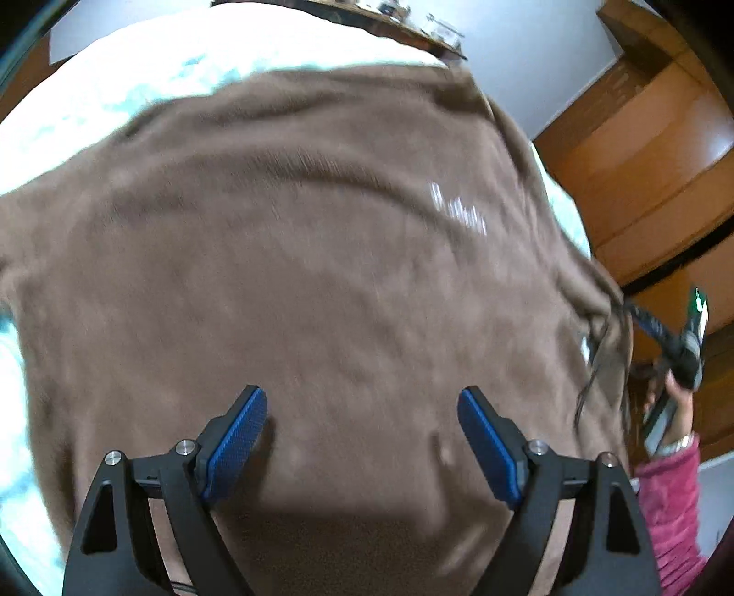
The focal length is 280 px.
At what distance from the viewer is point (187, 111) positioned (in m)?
0.167

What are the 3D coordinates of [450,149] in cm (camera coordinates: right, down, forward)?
(8.0, -14.1, 21.1)

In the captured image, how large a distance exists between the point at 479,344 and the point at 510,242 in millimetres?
107

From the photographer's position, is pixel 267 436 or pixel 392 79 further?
pixel 392 79

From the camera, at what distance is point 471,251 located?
8.17 inches

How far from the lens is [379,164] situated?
194mm

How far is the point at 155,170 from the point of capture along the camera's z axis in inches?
6.00

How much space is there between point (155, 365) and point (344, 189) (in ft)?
0.544

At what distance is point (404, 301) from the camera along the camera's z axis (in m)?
0.180

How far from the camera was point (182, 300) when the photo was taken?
13.7 cm

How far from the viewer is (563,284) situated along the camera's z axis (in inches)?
10.82

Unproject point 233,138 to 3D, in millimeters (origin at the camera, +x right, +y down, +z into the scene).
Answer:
(-100, -132, 173)

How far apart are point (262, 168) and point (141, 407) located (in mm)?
173

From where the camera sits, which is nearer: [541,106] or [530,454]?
[530,454]

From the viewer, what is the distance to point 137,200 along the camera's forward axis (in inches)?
5.64

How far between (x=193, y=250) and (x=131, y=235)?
0.177 ft

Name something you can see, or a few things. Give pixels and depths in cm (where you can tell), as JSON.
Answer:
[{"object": "magenta sleeve", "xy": [665, 495]}, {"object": "thick brown pullover", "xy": [321, 275], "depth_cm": 16.7}]

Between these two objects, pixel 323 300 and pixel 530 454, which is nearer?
pixel 530 454
